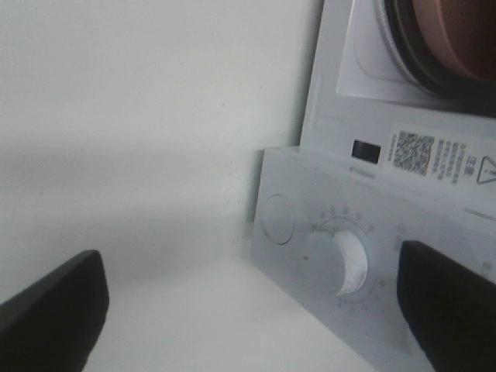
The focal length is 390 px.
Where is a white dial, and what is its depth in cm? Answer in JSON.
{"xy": [345, 263], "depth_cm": 20.8}
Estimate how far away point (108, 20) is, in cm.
21.7
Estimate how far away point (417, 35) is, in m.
0.280
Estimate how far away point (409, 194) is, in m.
0.202
